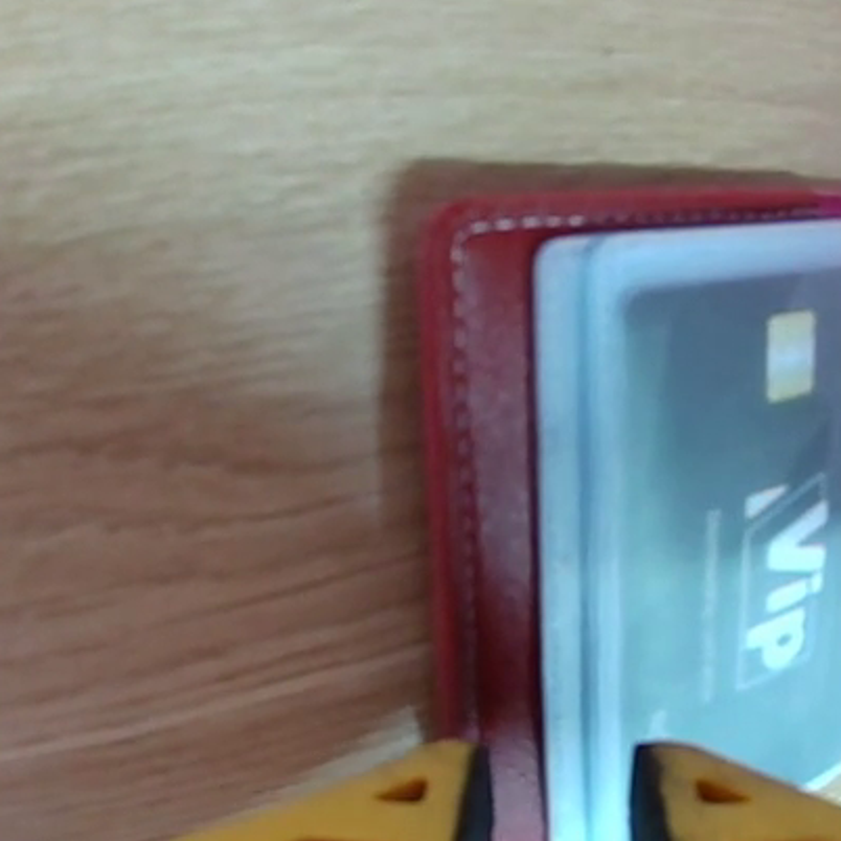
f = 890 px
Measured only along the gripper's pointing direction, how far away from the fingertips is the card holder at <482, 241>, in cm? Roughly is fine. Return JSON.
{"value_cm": 3}
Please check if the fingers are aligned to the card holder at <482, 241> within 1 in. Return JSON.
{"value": false}
